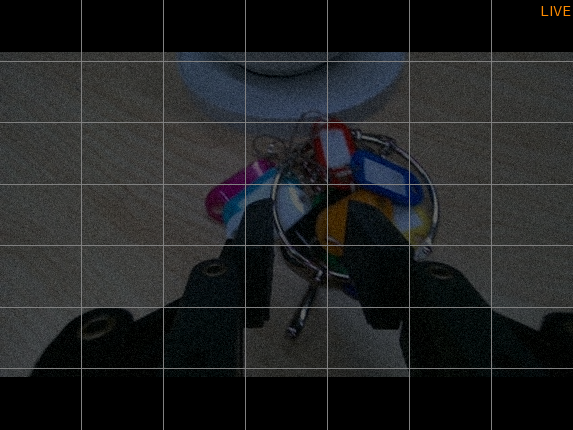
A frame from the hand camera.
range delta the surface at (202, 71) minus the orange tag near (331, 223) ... 8.0 cm
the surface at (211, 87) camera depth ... 19.6 cm
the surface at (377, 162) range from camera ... 14.9 cm
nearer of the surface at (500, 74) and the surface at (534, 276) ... the surface at (534, 276)
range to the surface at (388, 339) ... 12.5 cm
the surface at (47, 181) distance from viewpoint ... 17.7 cm
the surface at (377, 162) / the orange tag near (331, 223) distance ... 4.7 cm
